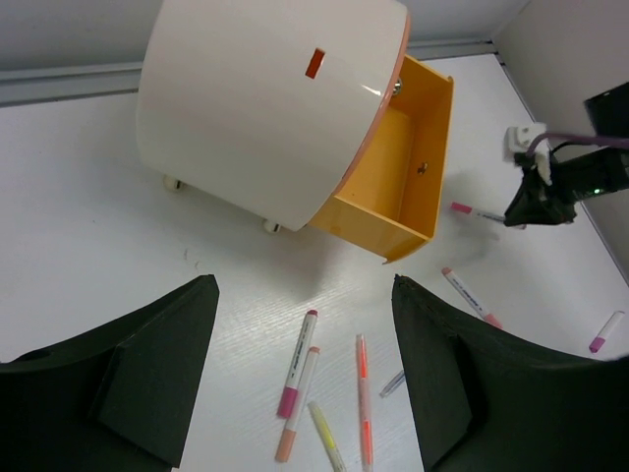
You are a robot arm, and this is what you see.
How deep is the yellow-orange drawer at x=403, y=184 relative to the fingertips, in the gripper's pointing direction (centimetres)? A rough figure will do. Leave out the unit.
26
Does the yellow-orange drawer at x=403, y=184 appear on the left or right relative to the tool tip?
right
